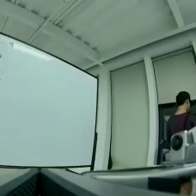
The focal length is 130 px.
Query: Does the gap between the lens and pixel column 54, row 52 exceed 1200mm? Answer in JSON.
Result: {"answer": true}
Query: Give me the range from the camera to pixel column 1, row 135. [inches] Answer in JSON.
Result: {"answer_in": 21}
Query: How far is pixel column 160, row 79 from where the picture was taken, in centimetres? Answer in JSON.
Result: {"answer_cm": 226}
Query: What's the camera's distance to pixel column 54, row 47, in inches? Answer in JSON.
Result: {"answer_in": 93}
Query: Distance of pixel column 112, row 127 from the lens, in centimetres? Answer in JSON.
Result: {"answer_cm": 246}
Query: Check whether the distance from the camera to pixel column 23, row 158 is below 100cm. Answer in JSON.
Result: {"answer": true}
